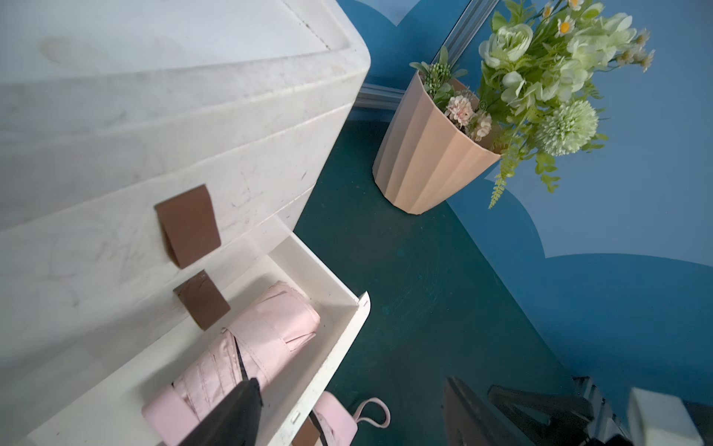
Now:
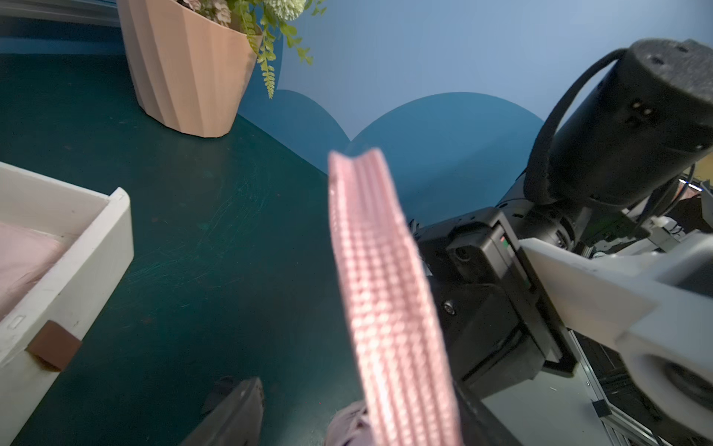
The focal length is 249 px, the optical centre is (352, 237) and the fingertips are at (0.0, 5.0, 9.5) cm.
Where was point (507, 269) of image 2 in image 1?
out of view
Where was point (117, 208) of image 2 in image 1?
[363, 314]
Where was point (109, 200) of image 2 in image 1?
[359, 305]
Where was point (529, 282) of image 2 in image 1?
out of view
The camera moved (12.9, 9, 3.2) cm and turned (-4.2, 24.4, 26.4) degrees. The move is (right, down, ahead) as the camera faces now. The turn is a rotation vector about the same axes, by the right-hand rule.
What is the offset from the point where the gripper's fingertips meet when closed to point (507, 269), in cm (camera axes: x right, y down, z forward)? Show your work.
Same point in image 1: out of view, so can't triangulate
Estimated depth ≈ 12.7 cm
Right of the camera = (x − centre x) × depth / focal length = (507 − 352) × 12.7 / 249 = 7.9 cm
Down from the camera = (y − centre y) × depth / focal length = (269 − 237) × 12.7 / 249 = 1.6 cm
Offset = (right, down, depth) − fingertips = (7.9, 1.6, 12.7) − (0.0, 5.0, 9.5) = (7.9, -3.4, 3.2) cm
Between the fingers? no
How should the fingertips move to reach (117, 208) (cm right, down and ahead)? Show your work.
Same point in image 1: (363, 314)
Lens distortion: small
With the camera's turn undone = (363, 314) rotated by (4.2, -24.4, -26.4) degrees = (288, 309)
Disparity in x = 288 − 117 = 171 px
Pixels from centre = 288 − 352 = -64 px
Depth = (focal length × move right − pixels from centre × move ahead) / disparity = (249 × 12.9 − (-64) × 3.2) / 171 = (3212.1 − (-204.8)) / 171 = 3416.9 / 171 = 20.0 cm
Right of the camera = (x − centre x) × depth / focal length = (117 − 352) × 20.0 / 249 = -18.9 cm
Down from the camera = (y − centre y) × depth / focal length = (208 − 237) × 20.0 / 249 = -2.3 cm
Offset = (right, down, depth) − fingertips = (-18.9, -2.3, 20.0) − (0.0, 5.0, 9.5) = (-18.9, -7.3, 10.5) cm
Between the fingers? no
